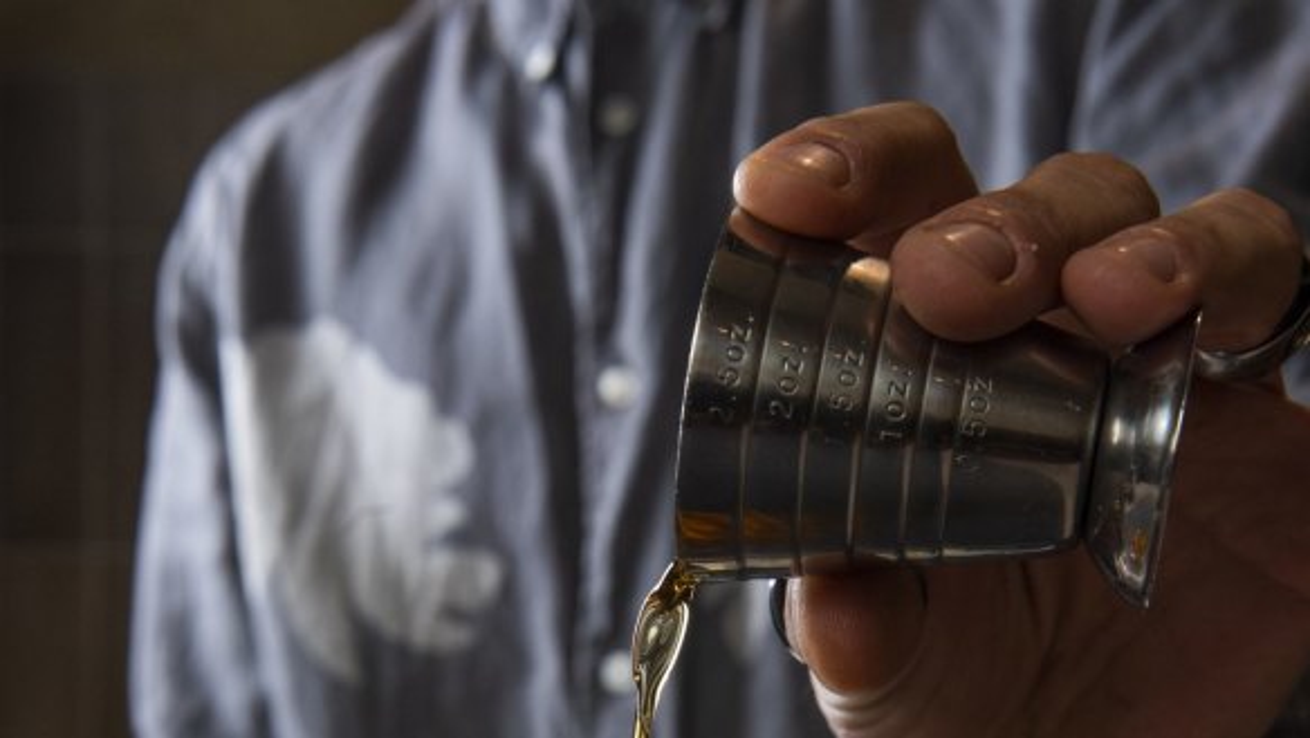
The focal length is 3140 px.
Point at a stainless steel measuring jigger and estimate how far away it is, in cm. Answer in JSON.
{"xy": [909, 429], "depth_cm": 45.6}
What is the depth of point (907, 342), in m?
0.459
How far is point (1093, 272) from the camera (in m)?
0.471
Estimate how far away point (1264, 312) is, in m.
0.510
